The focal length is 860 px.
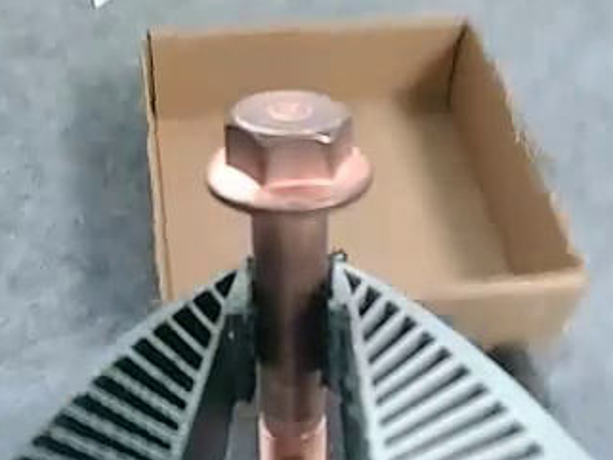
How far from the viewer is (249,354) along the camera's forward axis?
0.403 feet

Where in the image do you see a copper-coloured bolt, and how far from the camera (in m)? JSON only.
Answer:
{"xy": [287, 182], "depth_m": 0.109}

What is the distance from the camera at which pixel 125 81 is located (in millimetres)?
431

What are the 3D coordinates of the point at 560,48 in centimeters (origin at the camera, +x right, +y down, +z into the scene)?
(14.1, -10.1, 47.5)

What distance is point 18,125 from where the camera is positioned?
0.405 meters

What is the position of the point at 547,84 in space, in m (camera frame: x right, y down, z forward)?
(0.128, -0.077, 0.456)

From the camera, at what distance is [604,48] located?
478 millimetres

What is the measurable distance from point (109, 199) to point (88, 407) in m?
0.293

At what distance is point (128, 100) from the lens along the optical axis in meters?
0.424

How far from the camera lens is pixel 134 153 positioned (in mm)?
402

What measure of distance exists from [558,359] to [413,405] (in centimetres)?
27.7

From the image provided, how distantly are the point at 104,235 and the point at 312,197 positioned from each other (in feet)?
0.909

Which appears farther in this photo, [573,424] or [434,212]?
[434,212]

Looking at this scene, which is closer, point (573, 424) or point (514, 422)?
point (514, 422)

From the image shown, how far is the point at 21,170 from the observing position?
1.275 feet

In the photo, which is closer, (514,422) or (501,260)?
(514,422)

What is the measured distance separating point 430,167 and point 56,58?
0.198 metres

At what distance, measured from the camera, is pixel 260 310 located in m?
0.123
